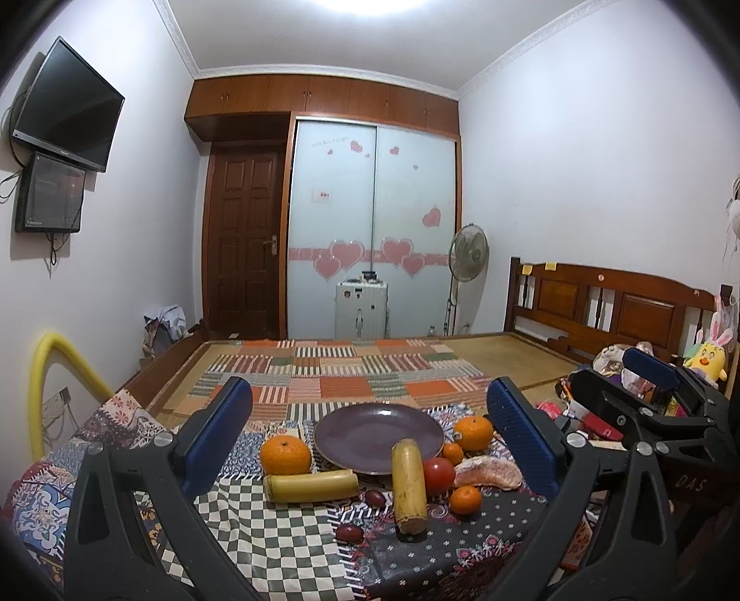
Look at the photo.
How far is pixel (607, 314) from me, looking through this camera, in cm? 104.5 cm
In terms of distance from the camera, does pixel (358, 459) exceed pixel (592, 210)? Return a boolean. false
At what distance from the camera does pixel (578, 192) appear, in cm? 116.8 cm
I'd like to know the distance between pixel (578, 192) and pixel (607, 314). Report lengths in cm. 67.4 cm
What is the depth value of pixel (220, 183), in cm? 248.8 cm
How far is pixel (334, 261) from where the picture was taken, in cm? 228.7 cm
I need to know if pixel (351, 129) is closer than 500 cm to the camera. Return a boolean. true
